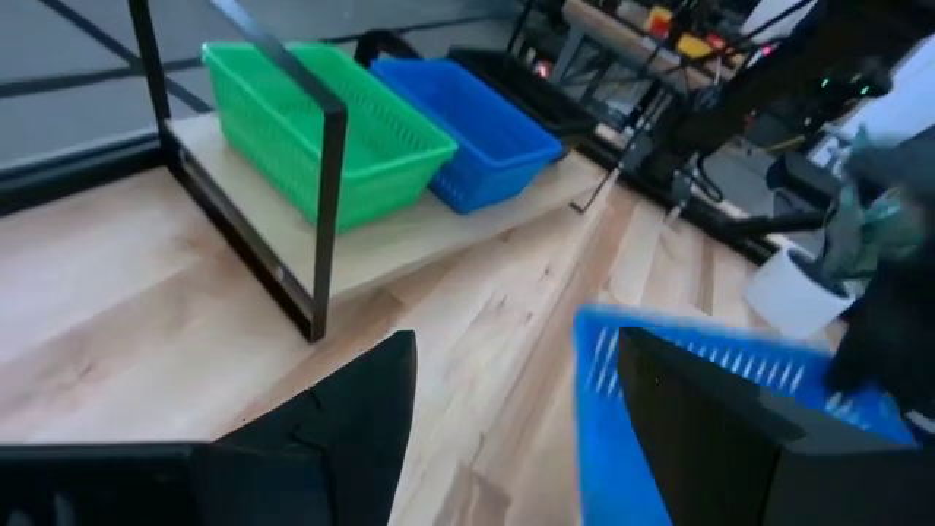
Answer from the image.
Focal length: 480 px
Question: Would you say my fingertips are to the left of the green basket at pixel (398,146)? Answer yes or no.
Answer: no

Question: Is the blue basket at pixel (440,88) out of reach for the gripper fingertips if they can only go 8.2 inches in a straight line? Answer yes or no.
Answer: yes

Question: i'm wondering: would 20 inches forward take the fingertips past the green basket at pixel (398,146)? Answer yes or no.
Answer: yes

